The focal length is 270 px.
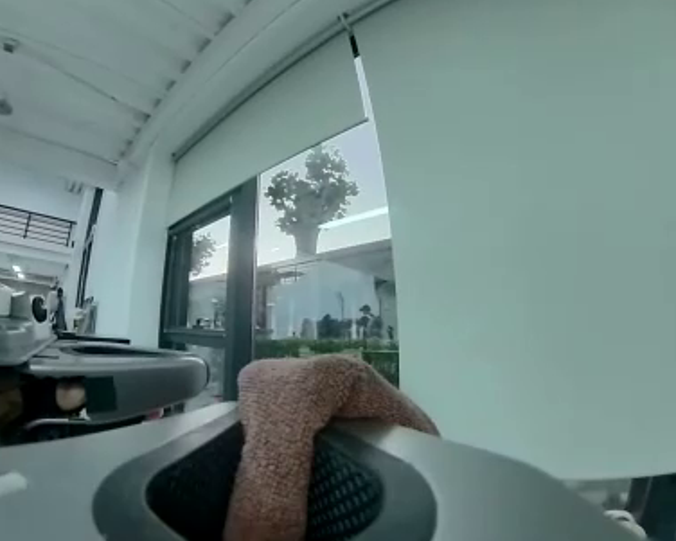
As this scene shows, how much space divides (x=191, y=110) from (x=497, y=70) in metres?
1.888

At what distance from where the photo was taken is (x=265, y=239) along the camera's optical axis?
133.8 centimetres

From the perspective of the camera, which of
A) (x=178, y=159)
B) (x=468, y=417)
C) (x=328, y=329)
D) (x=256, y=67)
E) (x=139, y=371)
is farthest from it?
(x=178, y=159)

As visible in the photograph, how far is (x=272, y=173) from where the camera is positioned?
1.348m

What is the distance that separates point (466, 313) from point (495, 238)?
0.219 meters

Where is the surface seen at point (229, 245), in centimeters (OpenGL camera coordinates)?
(-61.2, 14.5, -144.7)

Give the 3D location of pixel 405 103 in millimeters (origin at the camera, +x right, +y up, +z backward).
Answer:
(270, 613, -929)

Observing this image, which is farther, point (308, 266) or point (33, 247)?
point (33, 247)

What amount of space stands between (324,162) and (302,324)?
70.9cm

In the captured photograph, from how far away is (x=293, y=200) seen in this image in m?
1.236

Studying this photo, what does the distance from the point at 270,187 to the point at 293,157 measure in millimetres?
220

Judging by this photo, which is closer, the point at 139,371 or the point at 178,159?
the point at 139,371

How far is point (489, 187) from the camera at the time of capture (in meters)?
0.747

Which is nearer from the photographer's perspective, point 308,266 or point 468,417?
point 468,417

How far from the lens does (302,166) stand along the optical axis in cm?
122.4

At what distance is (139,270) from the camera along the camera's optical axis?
1.703 metres

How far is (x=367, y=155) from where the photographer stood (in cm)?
102.2

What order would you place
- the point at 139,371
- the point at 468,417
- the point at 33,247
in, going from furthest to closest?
1. the point at 33,247
2. the point at 468,417
3. the point at 139,371

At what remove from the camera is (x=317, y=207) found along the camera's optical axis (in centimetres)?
115.2

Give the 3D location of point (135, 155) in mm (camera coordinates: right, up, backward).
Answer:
(-1881, 1126, -2010)

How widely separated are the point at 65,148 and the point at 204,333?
8.906 feet

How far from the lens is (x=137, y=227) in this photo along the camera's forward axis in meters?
1.732

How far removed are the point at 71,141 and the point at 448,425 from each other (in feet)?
11.978
